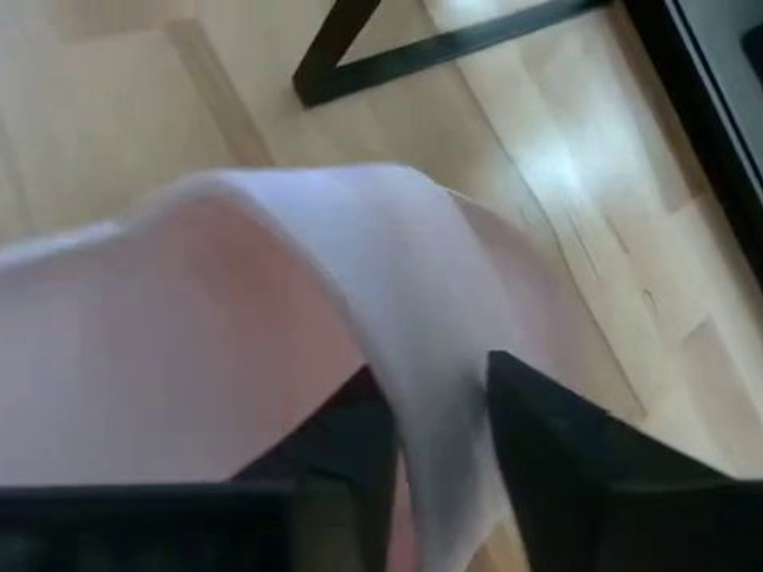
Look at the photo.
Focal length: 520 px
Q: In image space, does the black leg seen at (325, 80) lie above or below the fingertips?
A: Above.
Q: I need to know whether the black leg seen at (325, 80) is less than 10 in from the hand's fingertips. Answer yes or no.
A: Yes.
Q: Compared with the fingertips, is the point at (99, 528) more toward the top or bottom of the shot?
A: Bottom.
